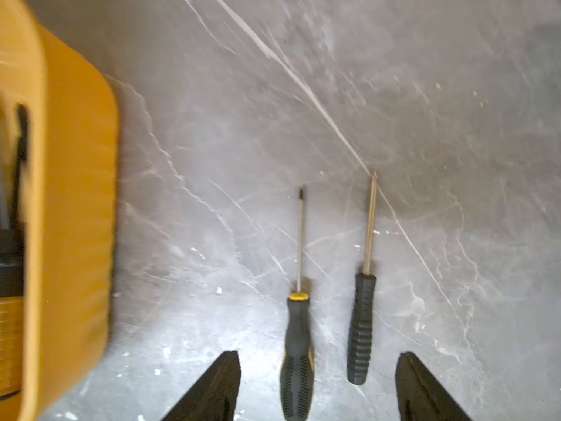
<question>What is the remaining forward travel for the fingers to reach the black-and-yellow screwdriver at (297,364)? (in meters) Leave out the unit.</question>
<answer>0.052</answer>
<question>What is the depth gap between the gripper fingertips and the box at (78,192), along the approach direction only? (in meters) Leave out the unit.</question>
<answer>0.073</answer>
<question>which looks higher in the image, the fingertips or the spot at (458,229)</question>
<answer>the spot at (458,229)</answer>
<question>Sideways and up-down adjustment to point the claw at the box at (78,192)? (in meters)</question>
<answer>left 0.136, then up 0.037</answer>
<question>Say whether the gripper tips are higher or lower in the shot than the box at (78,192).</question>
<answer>lower</answer>
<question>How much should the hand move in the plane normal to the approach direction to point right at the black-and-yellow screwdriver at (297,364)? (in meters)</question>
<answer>left 0.009, then down 0.073</answer>
